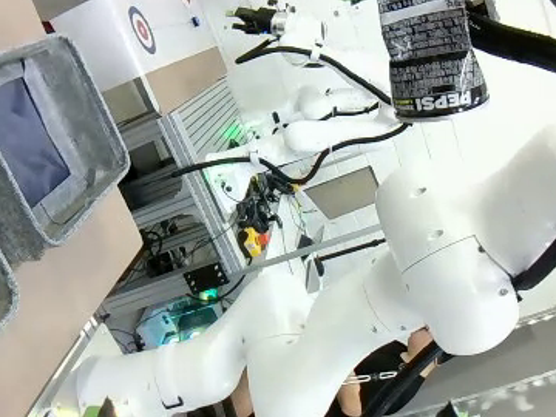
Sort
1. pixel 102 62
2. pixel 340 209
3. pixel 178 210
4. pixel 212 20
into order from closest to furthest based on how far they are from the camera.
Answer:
pixel 102 62, pixel 178 210, pixel 340 209, pixel 212 20

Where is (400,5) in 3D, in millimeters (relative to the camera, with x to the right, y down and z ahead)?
(56, -94, 244)

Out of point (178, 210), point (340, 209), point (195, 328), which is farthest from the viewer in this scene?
point (340, 209)

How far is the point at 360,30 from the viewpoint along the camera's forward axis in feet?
10.797

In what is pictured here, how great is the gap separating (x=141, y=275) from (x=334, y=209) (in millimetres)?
1191

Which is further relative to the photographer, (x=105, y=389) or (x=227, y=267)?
(x=227, y=267)

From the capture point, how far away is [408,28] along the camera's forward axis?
249 millimetres

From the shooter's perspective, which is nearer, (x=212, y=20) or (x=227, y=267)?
(x=227, y=267)

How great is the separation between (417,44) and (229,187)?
1.705m

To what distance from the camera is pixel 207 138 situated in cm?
207.5

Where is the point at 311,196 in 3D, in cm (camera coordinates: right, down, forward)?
(17.1, -6.2, 288.9)

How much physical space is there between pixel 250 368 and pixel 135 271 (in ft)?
4.867

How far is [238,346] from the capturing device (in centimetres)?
81.2

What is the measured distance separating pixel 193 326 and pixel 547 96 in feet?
8.617

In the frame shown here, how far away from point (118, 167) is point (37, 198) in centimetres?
14.5

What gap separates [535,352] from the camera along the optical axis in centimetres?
333.0

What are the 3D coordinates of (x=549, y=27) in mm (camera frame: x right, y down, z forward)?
(1718, -1193, 3183)

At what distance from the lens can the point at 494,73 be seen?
3347 mm

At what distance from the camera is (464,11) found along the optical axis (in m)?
0.238

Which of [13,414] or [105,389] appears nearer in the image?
[13,414]

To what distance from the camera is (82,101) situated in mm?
772

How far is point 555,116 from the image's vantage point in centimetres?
337.2

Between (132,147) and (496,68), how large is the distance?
8.275 ft
